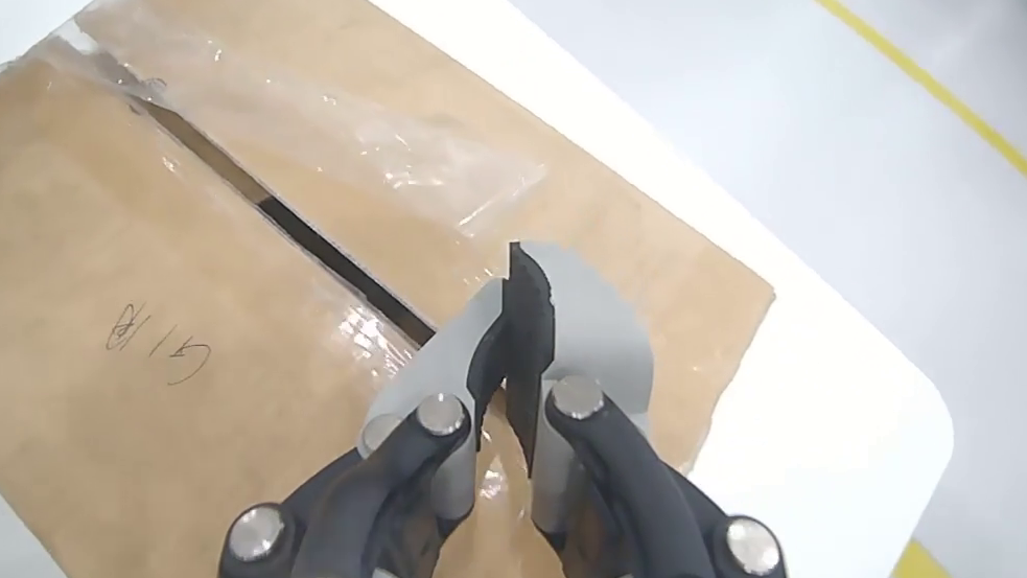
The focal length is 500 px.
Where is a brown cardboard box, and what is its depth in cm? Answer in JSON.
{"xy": [137, 356], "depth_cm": 16.4}
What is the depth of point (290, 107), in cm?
22.1
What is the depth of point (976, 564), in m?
0.976
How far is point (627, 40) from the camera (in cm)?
145.9
